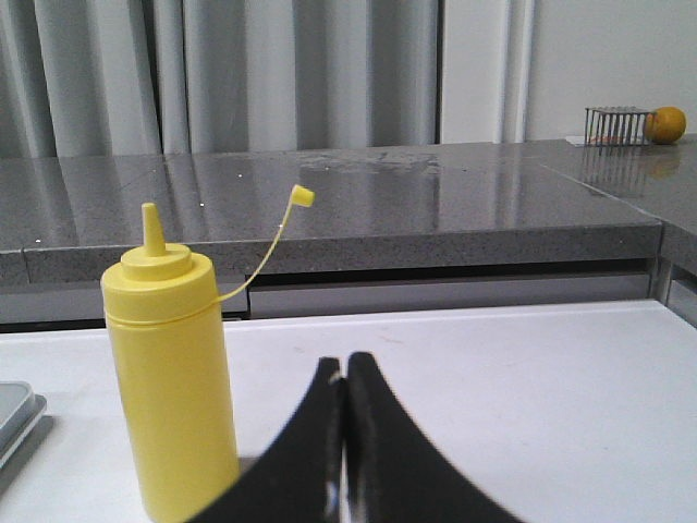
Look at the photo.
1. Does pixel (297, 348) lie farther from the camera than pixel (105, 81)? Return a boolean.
False
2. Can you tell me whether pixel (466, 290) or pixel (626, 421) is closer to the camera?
pixel (626, 421)
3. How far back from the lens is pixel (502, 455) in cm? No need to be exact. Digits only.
39
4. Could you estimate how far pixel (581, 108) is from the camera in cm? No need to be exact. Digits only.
115
